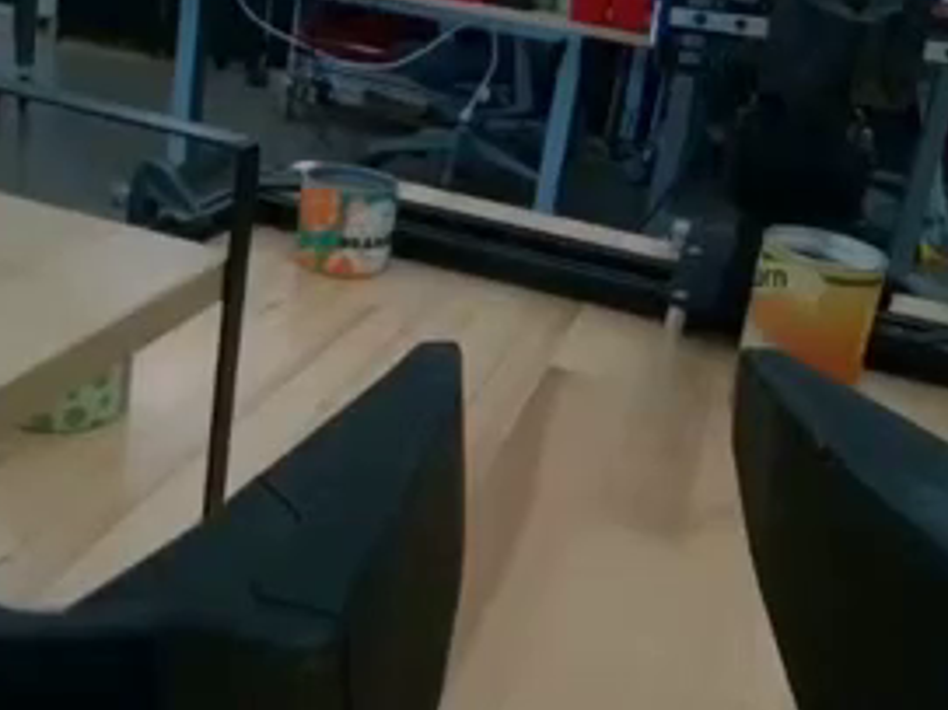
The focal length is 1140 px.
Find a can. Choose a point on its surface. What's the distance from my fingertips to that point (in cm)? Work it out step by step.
Where the fingertips would meet: at (623, 412), depth ≈ 11.0 cm
Can: at (816, 278), depth ≈ 58.2 cm
Ahead = object depth - fingertip depth = 58.2 - 11.0 = 47.2 cm
Right of the fingertips ≈ 14.3 cm
Down from the fingertips ≈ 1.4 cm
Straight-line distance = √(ahead² + right² + down²) = √(47.2² + 14.3² + 1.4²) = 49.3 cm
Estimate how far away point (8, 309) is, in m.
0.249
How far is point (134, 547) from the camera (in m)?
0.415
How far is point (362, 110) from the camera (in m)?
4.049
